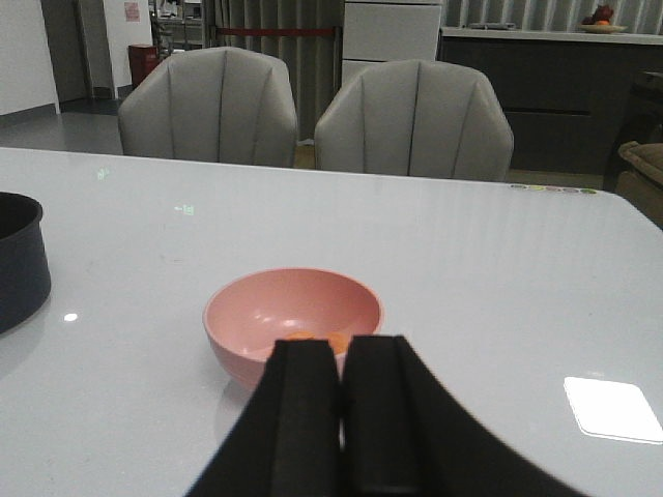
Checking: how far is the point at 76,209 from my camera right now (centimetres)? 71.6 cm
Compare the depth of the point at 607,310 and the point at 561,376; which is closer to the camera? The point at 561,376
Please compare the point at 247,419 and the point at 198,227 and say which is nearer to the camera. The point at 247,419
is the point at 180,123 behind the point at 422,223 depth-wise
(Y/N) Y
